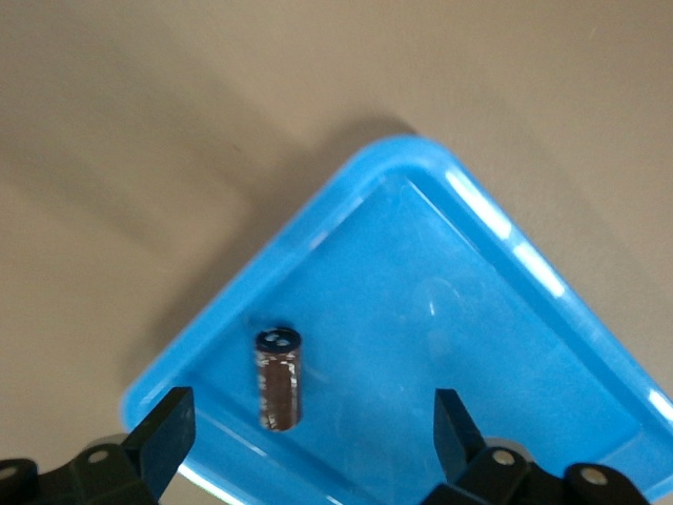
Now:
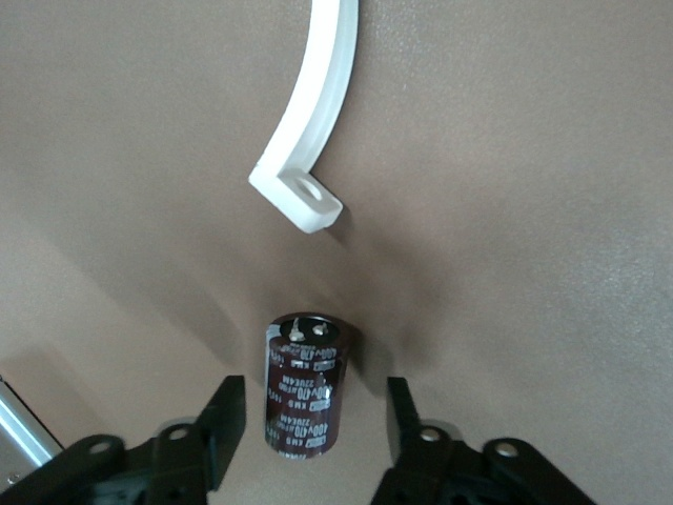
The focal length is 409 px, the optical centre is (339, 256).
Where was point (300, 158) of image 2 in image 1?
out of view
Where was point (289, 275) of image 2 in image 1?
out of view
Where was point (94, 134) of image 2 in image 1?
out of view
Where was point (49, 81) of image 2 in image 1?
out of view
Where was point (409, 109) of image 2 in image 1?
out of view
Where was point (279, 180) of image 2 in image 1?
out of view
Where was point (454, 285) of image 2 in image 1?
out of view
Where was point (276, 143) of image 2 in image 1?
out of view
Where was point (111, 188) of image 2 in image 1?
out of view
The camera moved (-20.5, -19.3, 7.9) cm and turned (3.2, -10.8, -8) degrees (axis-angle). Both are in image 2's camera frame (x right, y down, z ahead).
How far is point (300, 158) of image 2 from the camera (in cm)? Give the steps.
In image 1: out of view, so can't triangulate
Depth by eye ≈ 12.6 cm
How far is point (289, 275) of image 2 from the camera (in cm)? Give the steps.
In image 1: out of view, so can't triangulate
Depth by eye ≈ 15.8 cm
